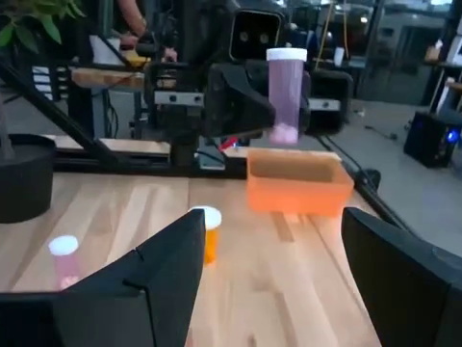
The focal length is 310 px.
Compared with the fingertips, the orange bin at (x=298, y=181) sits off to the side by 67mm right.
The left-right offset of the white cap at (x=64, y=245) with respect to the end effector is 210mm left.
Depth-wise, along the approach, the orange bin at (x=298, y=181) lies in front of the fingers by 381mm.
